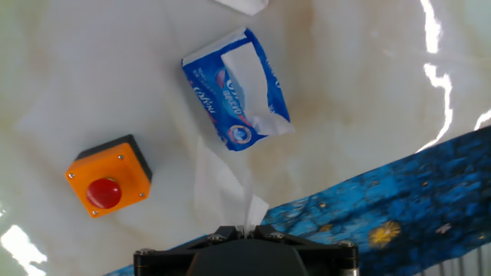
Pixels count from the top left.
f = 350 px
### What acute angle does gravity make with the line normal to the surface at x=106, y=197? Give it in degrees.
14

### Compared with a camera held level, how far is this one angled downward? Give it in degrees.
67

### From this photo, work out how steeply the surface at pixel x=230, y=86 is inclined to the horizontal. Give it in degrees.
11

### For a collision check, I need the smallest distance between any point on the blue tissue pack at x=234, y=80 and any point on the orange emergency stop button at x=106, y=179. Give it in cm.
10.3

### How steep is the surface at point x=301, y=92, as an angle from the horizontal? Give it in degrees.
0

